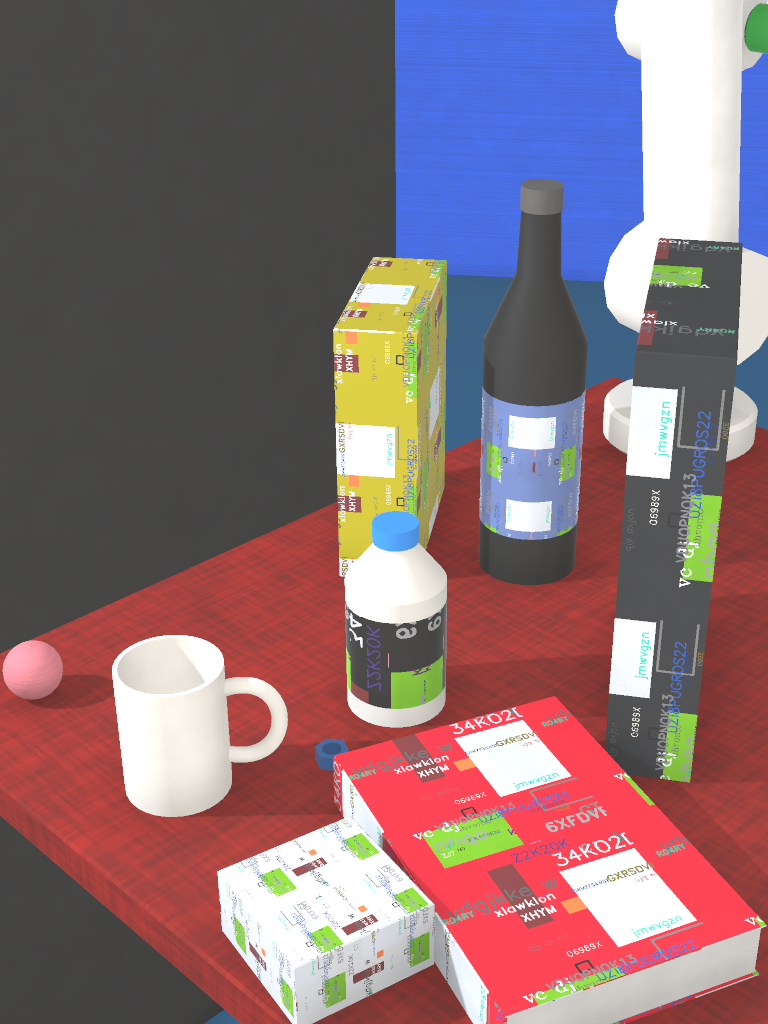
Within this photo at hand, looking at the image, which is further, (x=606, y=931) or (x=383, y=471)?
(x=383, y=471)

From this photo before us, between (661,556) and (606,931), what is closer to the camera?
(606,931)

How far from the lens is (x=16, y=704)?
100.2 centimetres

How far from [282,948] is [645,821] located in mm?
225

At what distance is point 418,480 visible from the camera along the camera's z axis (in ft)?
3.630

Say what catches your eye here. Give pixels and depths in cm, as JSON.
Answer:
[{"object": "book", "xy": [547, 871], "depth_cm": 80.1}, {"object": "box", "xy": [390, 399], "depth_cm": 106.9}]

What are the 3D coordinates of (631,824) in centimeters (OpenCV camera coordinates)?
(14.0, 17.6, 83.5)

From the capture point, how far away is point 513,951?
749mm

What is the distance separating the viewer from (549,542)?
3.672ft

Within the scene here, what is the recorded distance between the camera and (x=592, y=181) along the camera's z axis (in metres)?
4.274

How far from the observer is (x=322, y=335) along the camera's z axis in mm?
1640

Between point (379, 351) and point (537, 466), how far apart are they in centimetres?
14.5

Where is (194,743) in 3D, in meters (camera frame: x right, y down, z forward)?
(-0.112, 0.137, 0.877)

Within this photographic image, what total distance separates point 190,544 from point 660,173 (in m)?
0.662

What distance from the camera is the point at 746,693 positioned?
3.301 feet

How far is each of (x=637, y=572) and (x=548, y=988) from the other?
249 mm

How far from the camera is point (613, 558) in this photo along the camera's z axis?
1.169 metres

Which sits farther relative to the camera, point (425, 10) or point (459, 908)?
point (425, 10)
